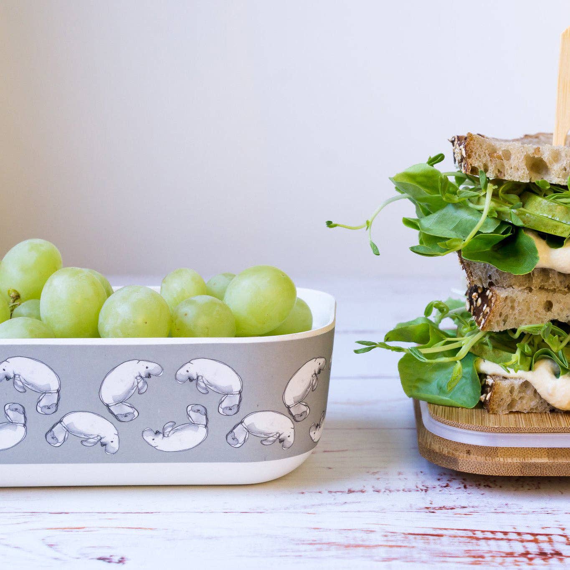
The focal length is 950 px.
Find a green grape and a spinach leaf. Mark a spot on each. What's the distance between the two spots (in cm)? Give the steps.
Green grape: pixel (260, 299), depth ~ 31.3 cm
Spinach leaf: pixel (439, 381), depth ~ 34.5 cm
Difference in the image plane ~ 7.1 cm
Depth difference = 34.5 - 31.3 = 3.2 cm
Distance = sqrt(difference in the image plane**2 + depth difference**2) = sqrt(7.1**2 + 3.2**2) = 7.8 cm
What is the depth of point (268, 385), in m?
0.301
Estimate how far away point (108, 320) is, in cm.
30.4
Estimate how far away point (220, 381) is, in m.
0.299
